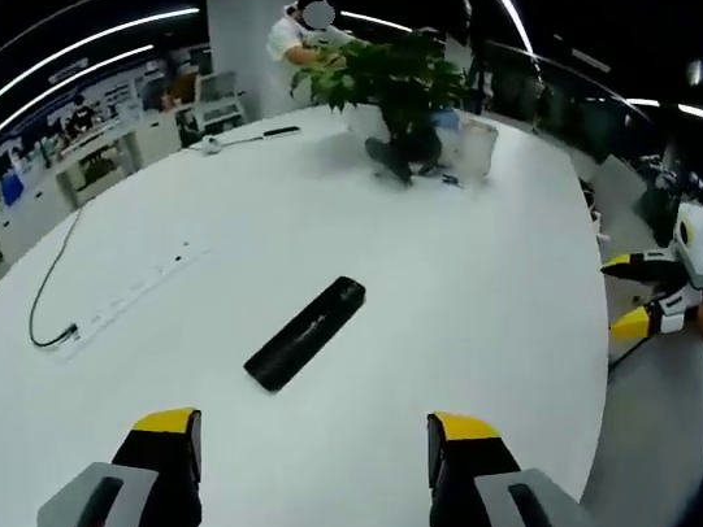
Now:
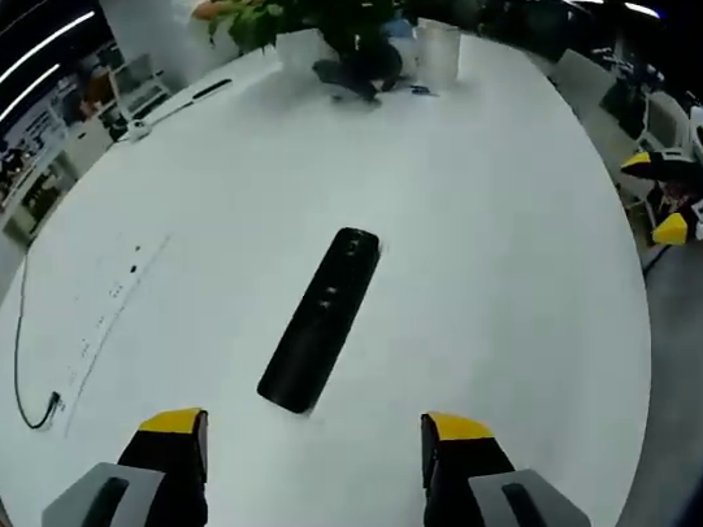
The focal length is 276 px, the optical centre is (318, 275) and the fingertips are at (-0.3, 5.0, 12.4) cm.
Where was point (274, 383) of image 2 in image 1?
[259, 365]
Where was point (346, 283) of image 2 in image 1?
[332, 314]
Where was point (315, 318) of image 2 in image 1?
[301, 330]
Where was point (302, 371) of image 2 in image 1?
[281, 362]
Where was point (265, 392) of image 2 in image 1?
[250, 368]
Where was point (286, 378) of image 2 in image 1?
[268, 363]
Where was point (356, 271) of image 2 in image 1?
[342, 309]
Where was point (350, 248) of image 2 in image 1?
[343, 292]
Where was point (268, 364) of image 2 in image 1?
[257, 351]
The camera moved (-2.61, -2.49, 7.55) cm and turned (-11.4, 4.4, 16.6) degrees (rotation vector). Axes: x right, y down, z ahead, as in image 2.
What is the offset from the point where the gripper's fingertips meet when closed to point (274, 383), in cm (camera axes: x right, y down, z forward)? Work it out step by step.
In image 1: (259, 365)
Lens distortion: small
Corrected for the turn = (259, 365) rotated by (11.4, -4.4, -16.6) degrees = (260, 324)
Disparity in y = 324 - 383 = -59 px
Pixels from centre = 324 - 275 = 49 px
Depth = (focal length · move down - pixels from centre · move ahead) / disparity = (276 · (-2.49) - 49 · 7.55) / (-59) = (-687.24 - 369.95) / (-59) = -1057.19 / (-59) = 17.9 cm
Right of the camera ≈ -3.0 cm
Down from the camera ≈ 7.5 cm
From the fingertips = (right, down, depth) - fingertips = (-3.0, 7.5, 17.9) - (-0.3, 5.0, 12.4) = (-2.7, 2.5, 5.5) cm
Is that point where the fingertips would close? no
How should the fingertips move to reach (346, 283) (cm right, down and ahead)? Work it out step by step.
In image 1: (332, 314)
Lens distortion: small
Corrected for the turn = (332, 314) rotated by (11.4, -4.4, -16.6) degrees = (314, 257)
Disparity in x = 314 - 346 = -32 px
Pixels from centre = 314 - 318 = -4 px
Depth = (focal length · move right - pixels from centre · move ahead) / disparity = (276 · (-2.61) - (-4) · 7.55) / (-32) = (-720.36 - (-30.2)) / (-32) = -690.16 / (-32) = 21.6 cm
Right of the camera = (x - centre x) · depth / focal length = (346 - 318) · 21.6 / 276 = 2.2 cm
Down from the camera = (y - centre y) · depth / focal length = (283 - 275) · 21.6 / 276 = 0.6 cm
From the fingertips = (right, down, depth) - fingertips = (2.2, 0.6, 21.6) - (-0.3, 5.0, 12.4) = (2.5, -4.4, 9.2) cm
Is that point where the fingertips would close? no
